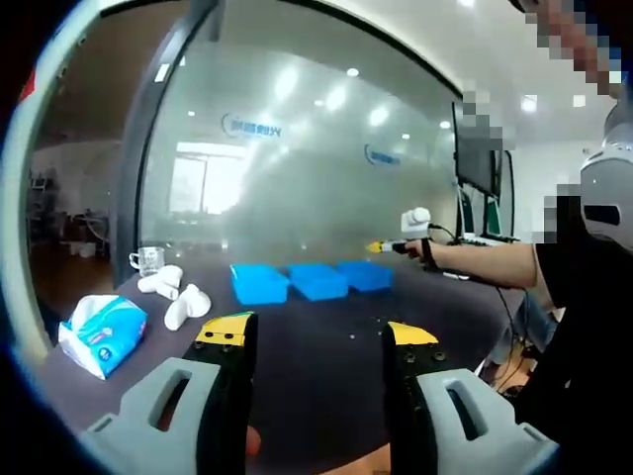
Quick one: the point at (225, 326) nearer the lens than the point at (379, 152)?
A) Yes
B) No
=> A
In this image, which is closer: the point at (158, 309) or the point at (390, 116)?
A) the point at (390, 116)
B) the point at (158, 309)
=> B
Say the depth of the point at (287, 365).
A) 35.5 centimetres
B) 23.5 centimetres
=> B
Is it the point at (184, 158) or the point at (304, 359) that's closer to the camera?
A) the point at (304, 359)
B) the point at (184, 158)
=> A
From the point at (390, 116), how far is the point at (184, 158)?
A) 102.6 centimetres
B) 23.0 centimetres
C) 48.6 centimetres
=> A
Between the point at (158, 309) and the point at (225, 326), what's the distance?
A) 36.7 centimetres
B) 25.3 centimetres
=> A
